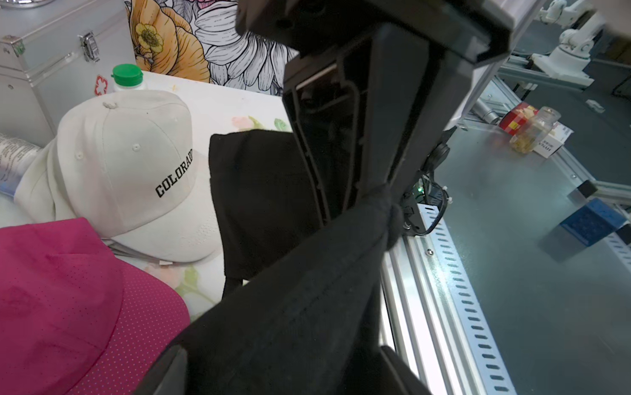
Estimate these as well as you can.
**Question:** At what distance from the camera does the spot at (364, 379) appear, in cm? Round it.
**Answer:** 9 centimeters.

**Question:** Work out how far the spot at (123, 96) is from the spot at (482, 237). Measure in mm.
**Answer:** 583 millimeters.

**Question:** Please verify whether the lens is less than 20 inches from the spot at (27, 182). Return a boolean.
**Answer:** True

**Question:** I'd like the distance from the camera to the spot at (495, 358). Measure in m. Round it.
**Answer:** 0.38 meters.

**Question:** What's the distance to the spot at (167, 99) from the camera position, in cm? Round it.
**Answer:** 37 centimeters.

